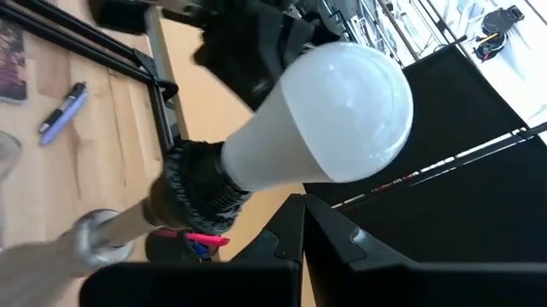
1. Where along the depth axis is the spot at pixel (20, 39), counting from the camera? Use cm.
Around 43.6 cm.
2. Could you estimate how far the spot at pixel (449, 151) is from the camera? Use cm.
I'd estimate 110.6 cm.
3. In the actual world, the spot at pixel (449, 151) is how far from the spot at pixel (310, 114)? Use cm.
They're about 121.4 cm apart.
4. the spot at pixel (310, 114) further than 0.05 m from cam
Yep.
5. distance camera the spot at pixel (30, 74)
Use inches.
The camera is 16.9 in from the spot at pixel (30, 74).
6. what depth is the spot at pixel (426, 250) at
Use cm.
Its depth is about 106.0 cm.
